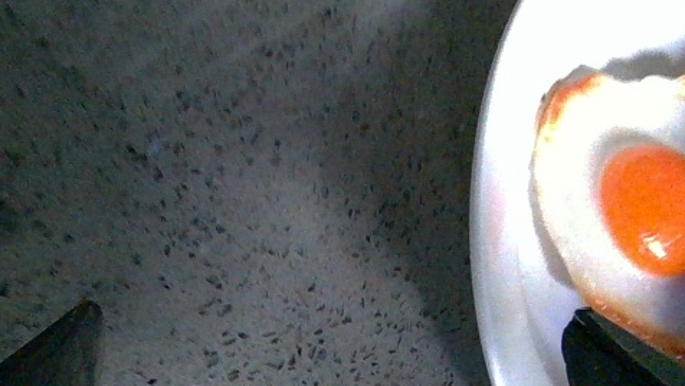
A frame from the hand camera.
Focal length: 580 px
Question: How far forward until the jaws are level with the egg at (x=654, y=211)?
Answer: ~69mm

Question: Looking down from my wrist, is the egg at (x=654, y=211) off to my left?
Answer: no

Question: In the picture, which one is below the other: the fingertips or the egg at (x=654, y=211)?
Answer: the fingertips

